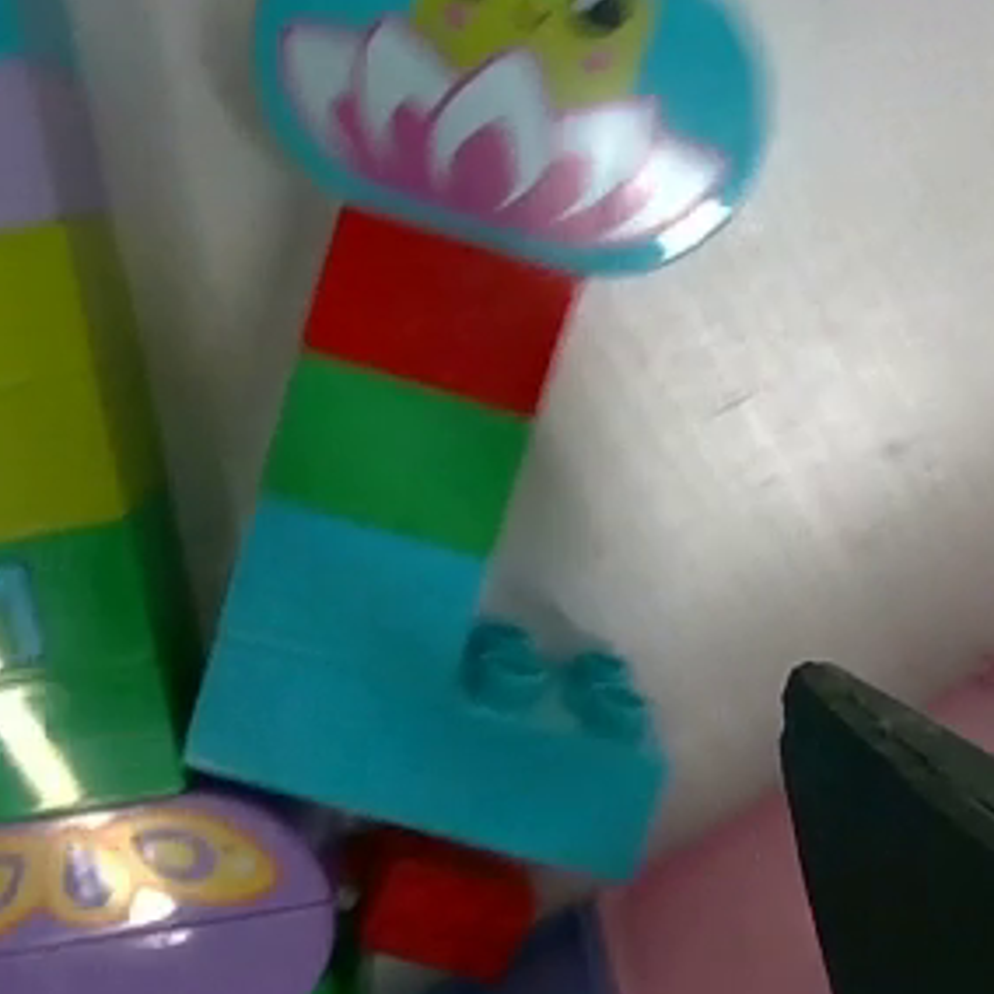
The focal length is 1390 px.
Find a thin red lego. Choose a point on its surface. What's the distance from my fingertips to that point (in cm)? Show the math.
Where the fingertips would meet: pixel (381, 703), depth ≈ 14.9 cm
Thin red lego: pixel (418, 306), depth ≈ 17.1 cm
Forward = object depth - fingertip depth = 17.1 - 14.9 = 2.2 cm
Right of the fingertips ≈ 0.4 cm
Down from the fingertips ≈ -4.6 cm
Straight-line distance = √(forward² + right² + down²) = √(2.2² + 0.4² + (-4.6)²) = 5.1 cm
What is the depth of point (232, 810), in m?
0.186
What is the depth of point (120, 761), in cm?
18.4
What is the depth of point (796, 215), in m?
0.199
